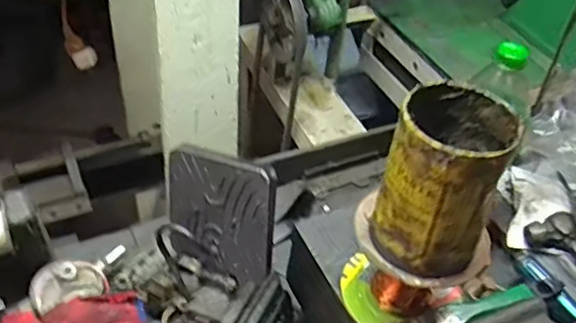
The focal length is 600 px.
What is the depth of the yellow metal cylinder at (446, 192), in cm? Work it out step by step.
Endpoints: (471, 85), (408, 274)
Physical span ≈ 13.6 cm
Span in the image = √((471 − 408)² + (274 − 85)²) = 199 px
Depth = focal length × physical span ÷ span in the image = 600 × 13.6 ÷ 199 = 41.0 cm
